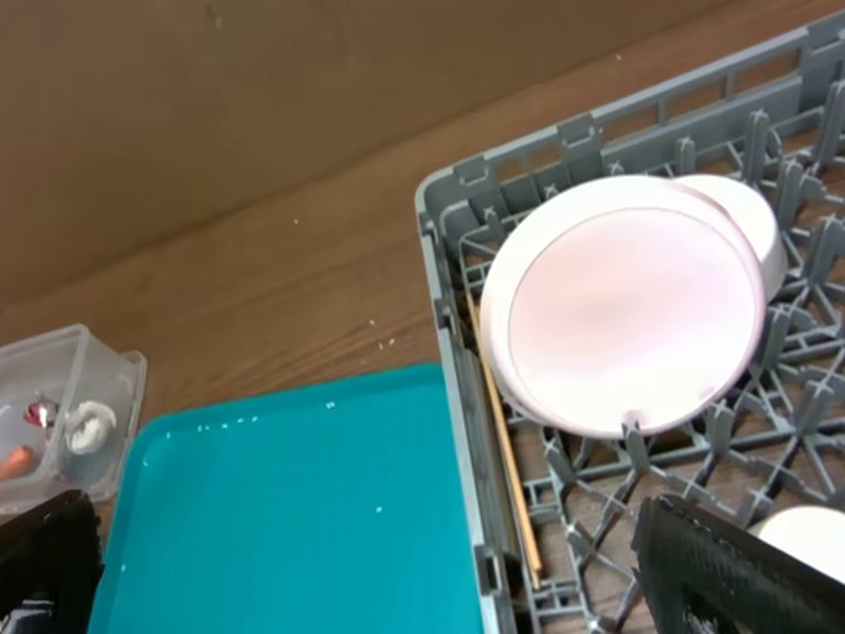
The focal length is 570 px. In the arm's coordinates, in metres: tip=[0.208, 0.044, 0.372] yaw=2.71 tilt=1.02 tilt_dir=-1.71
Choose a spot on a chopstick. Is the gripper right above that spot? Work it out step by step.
Chopstick: pixel (532, 553)
Spot straight below the gripper: (600, 616)
Error right in the image ~ -0.039 m
Error up in the image ~ 0.041 m
Image right, in the arm's axes = (cos(yaw), sin(yaw)) = (cos(2.71), sin(2.71)) = (-0.908, 0.418)
Image up, in the arm's axes = (-sin(yaw), cos(yaw)) = (-0.418, -0.908)
Move = error right * image right + error up * image up = -0.039 * (-0.908, 0.418) + 0.041 * (-0.418, -0.908) = (0.018, -0.054) m
New position = tip + move = (0.208, 0.044) + (0.018, -0.054) = (0.226, -0.010) m
Distance to move = sqrt(0.018**2 + (-0.054)**2) = 0.057 m
Lined up (within 0.02 m)? 0.057 >= 0.02, so no
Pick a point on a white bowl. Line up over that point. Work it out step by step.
White bowl: pixel (622, 309)
Spot straight below the gripper: (600, 616)
Error right in the image ~ 0.056 m
Error up in the image ~ 0.170 m
Image right, in the arm's axes = (cos(yaw), sin(yaw)) = (cos(2.71), sin(2.71)) = (-0.908, 0.418)
Image up, in the arm's axes = (-sin(yaw), cos(yaw)) = (-0.418, -0.908)
Move = error right * image right + error up * image up = 0.056 * (-0.908, 0.418) + 0.170 * (-0.418, -0.908) = (-0.122, -0.131) m
New position = tip + move = (0.208, 0.044) + (-0.122, -0.131) = (0.086, -0.087) m
Distance to move = sqrt((-0.122)**2 + (-0.131)**2) = 0.179 m
Lined up to begin with (within 0.02 m)? 0.179 >= 0.02, so no
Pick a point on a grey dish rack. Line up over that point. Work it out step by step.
Grey dish rack: pixel (817, 434)
Spot straight below the gripper: (600, 616)
Error right in the image ~ 0.159 m
Error up in the image ~ 0.106 m
Image right, in the arm's axes = (cos(yaw), sin(yaw)) = (cos(2.71), sin(2.71)) = (-0.908, 0.418)
Image up, in the arm's axes = (-sin(yaw), cos(yaw)) = (-0.418, -0.908)
Move = error right * image right + error up * image up = 0.159 * (-0.908, 0.418) + 0.106 * (-0.418, -0.908) = (-0.189, -0.030) m
New position = tip + move = (0.208, 0.044) + (-0.189, -0.030) = (0.019, 0.014) m
Distance to move = sqrt((-0.189)**2 + (-0.030)**2) = 0.191 m
Lined up to begin with (within 0.02 m)? 0.191 >= 0.02, so no
